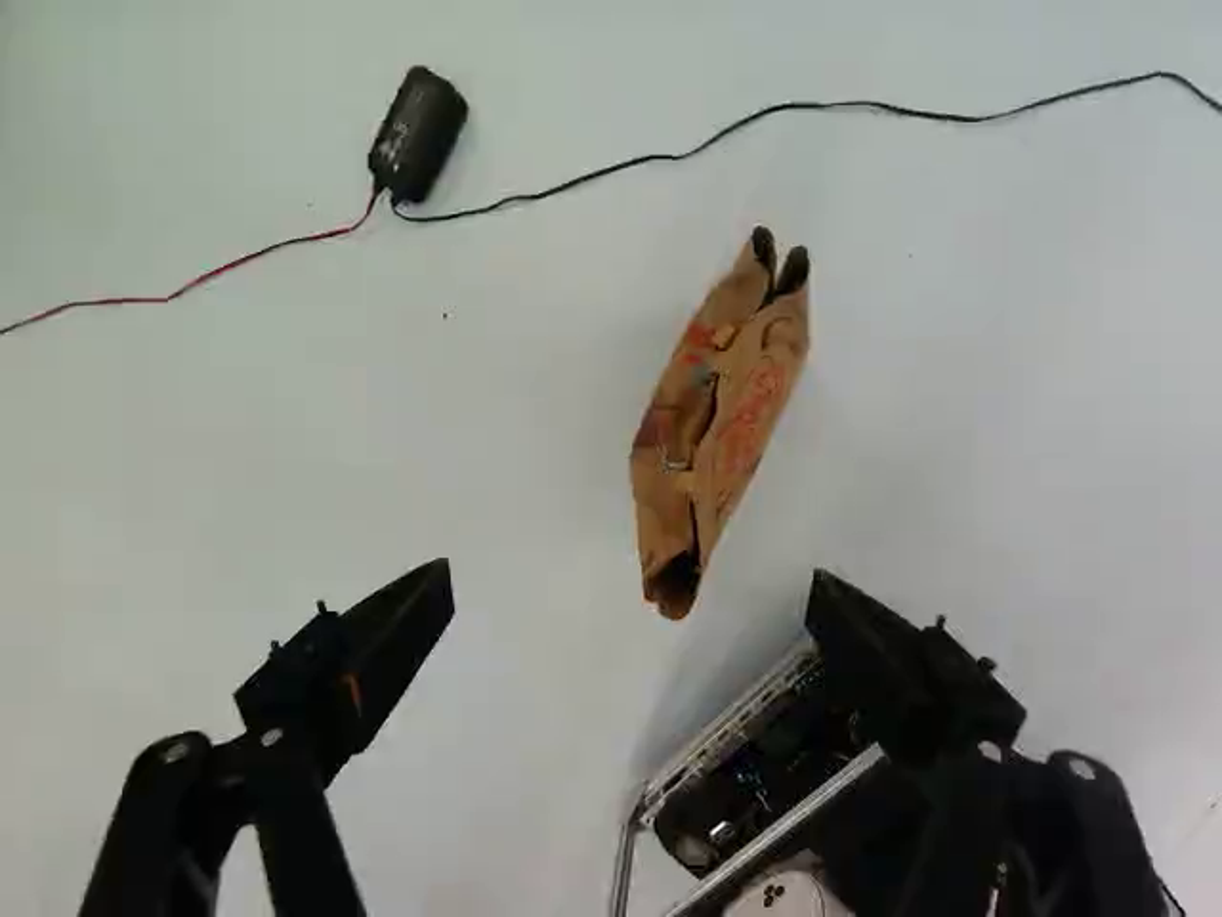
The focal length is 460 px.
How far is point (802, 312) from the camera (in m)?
0.501
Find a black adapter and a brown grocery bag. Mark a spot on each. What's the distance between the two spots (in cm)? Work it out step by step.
Black adapter: pixel (422, 125), depth ≈ 69.3 cm
Brown grocery bag: pixel (739, 354), depth ≈ 44.4 cm
Gap in the image plane ≈ 59.2 cm
Depth gap = 69.3 - 44.4 = 24.9 cm
Straight-line distance = sqrt(gap in the image plane^2 + depth gap^2) = sqrt(59.2^2 + 24.9^2) = 64.2 cm
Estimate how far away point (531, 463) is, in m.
0.809
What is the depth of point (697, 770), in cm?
75.2
